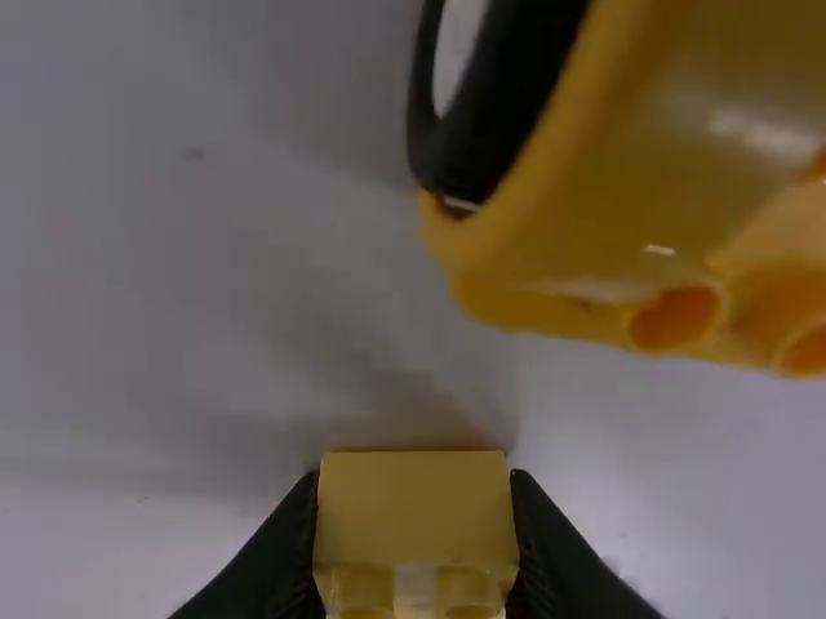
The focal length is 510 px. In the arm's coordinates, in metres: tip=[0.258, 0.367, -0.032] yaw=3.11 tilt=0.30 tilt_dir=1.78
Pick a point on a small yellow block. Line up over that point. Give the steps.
Small yellow block: pixel (413, 504)
Going straight down, the gripper lands at: (418, 500)
Gap right in the image ≈ 0.000 m
Gap up in the image ≈ 0.014 m
Image right, in the arm's axes = (cos(yaw), sin(yaw)) = (cos(3.11), sin(3.11)) = (-1.000, 0.032)
Image up, in the arm's axes = (-sin(yaw), cos(yaw)) = (-0.032, -1.000)
Move = gap right · image right + gap up · image up = 0.000 · (-1.000, 0.032) + 0.014 · (-0.032, -1.000) = (0.000, -0.014) m
Goal = tip + move = (0.258, 0.367) + (0.000, -0.014) = (0.258, 0.353) m
Length of the move = √(0.000² + (-0.014)²) = 0.014 m
Lined up before the move (within 0.02 m)? 0.014 < 0.02, so yes
